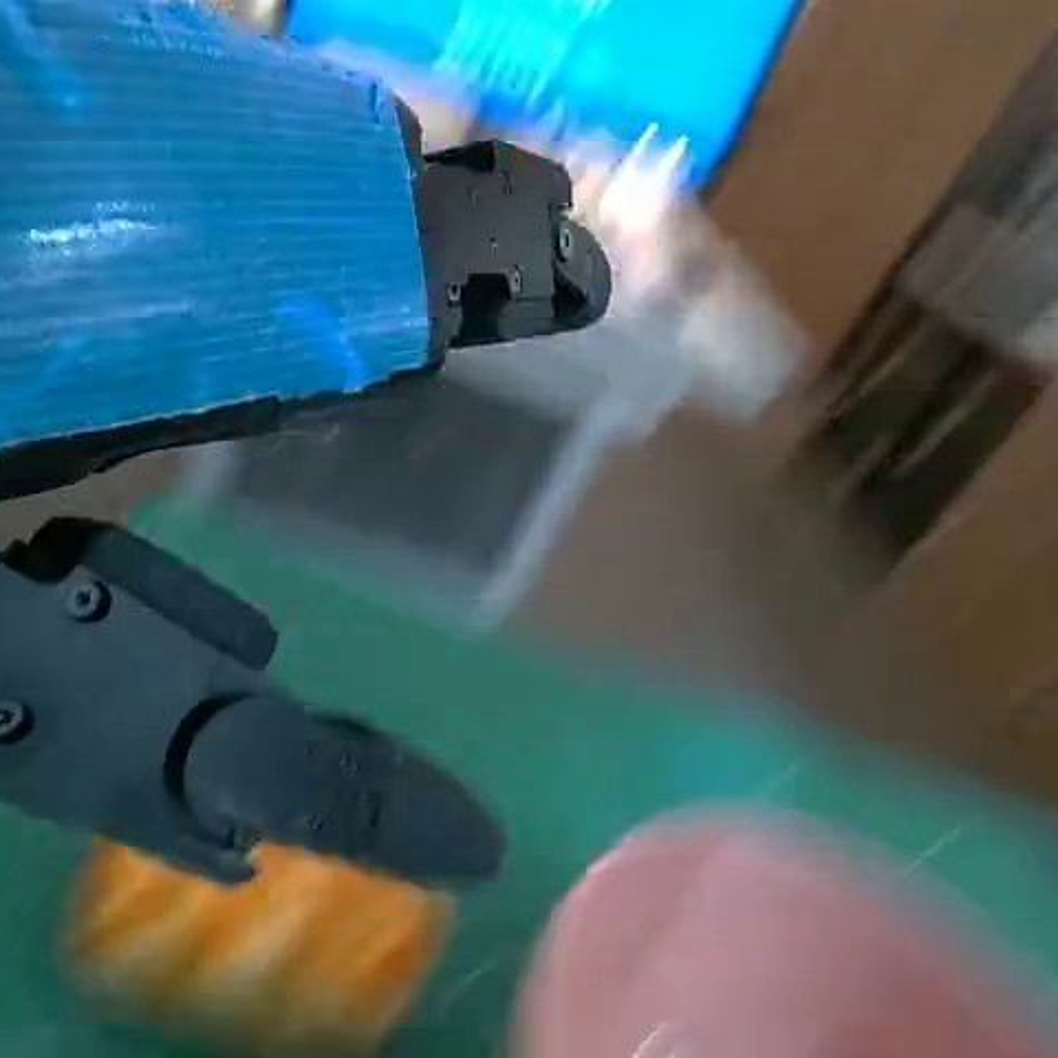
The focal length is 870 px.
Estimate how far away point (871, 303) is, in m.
2.833
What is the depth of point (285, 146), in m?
0.070
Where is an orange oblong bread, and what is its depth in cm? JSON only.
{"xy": [309, 957], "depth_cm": 25.8}
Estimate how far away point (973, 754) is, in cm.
177.4
